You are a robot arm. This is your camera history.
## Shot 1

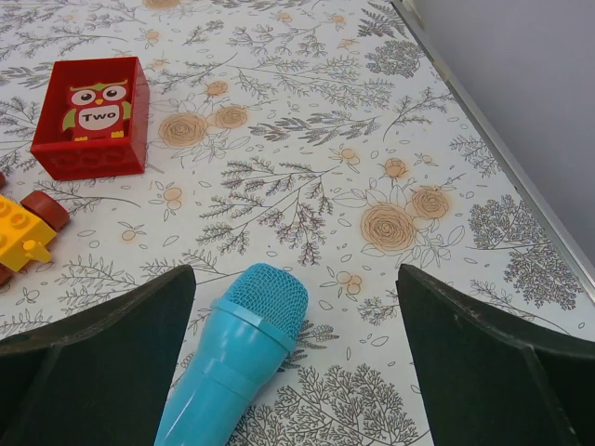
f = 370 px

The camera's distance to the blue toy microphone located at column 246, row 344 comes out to 17.2 centimetres.
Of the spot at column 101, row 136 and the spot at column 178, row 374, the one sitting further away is the spot at column 101, row 136.
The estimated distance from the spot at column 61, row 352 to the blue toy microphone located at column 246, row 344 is 11.1 centimetres.
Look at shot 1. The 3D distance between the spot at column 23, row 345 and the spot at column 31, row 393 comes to 1.2 centimetres.
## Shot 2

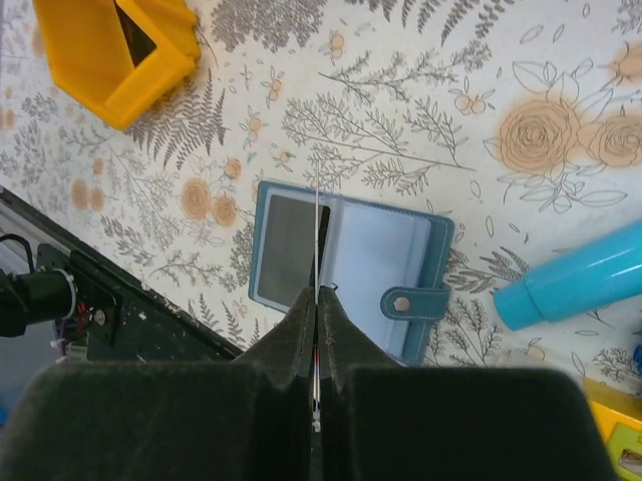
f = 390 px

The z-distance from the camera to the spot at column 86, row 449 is 3.0 centimetres.
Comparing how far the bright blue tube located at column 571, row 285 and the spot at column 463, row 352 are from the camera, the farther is the spot at column 463, row 352.
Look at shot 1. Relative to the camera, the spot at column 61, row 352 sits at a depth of 6.8 centimetres.
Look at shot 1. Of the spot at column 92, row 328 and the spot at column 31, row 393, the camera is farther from the spot at column 92, row 328.
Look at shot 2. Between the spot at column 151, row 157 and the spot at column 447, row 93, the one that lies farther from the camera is the spot at column 151, row 157.
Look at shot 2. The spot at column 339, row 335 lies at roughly 9.6 centimetres from the camera.
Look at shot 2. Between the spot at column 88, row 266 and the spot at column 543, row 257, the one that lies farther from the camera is the spot at column 88, row 266.
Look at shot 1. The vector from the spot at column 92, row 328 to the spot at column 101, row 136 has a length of 22.3 centimetres.
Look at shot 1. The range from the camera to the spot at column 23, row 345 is 6.8 centimetres.
